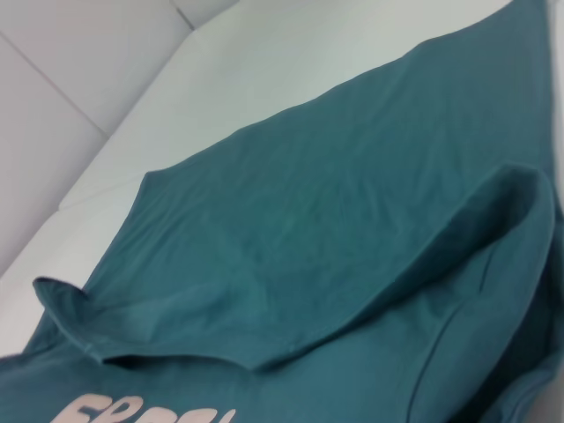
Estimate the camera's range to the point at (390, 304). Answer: 314 mm
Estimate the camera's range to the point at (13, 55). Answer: 1023 mm
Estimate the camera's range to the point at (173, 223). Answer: 603 mm
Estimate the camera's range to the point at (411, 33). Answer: 556 mm
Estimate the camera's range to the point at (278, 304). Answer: 383 mm
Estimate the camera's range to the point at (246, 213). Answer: 510 mm
